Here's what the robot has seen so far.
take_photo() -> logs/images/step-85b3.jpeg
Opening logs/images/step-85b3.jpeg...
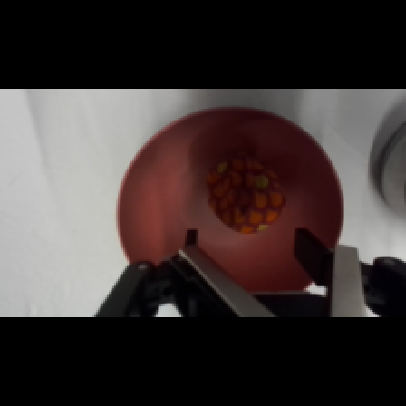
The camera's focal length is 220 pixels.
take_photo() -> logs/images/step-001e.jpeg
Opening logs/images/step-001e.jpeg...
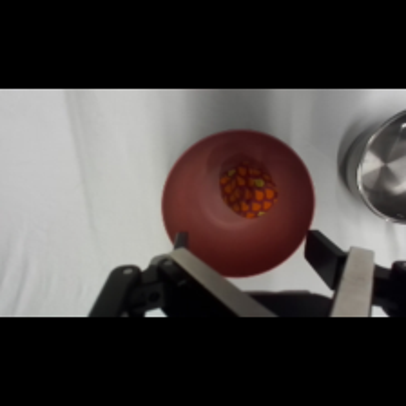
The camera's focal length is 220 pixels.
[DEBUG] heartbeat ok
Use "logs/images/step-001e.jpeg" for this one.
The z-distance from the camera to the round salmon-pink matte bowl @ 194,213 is 305mm.
